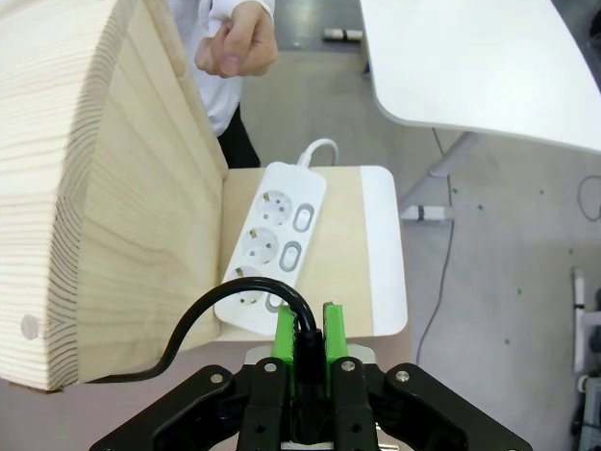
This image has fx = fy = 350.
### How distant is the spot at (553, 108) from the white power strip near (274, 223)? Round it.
Around 62 cm.

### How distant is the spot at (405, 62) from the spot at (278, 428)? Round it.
Around 61 cm.

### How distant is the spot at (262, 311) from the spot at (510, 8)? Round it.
Around 89 cm.

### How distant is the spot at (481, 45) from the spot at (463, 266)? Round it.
Around 101 cm.

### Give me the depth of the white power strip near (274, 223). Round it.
Around 36 cm.

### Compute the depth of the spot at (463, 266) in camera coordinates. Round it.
Around 136 cm.

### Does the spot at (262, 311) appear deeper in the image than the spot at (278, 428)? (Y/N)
Y.

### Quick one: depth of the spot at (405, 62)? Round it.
Around 55 cm.

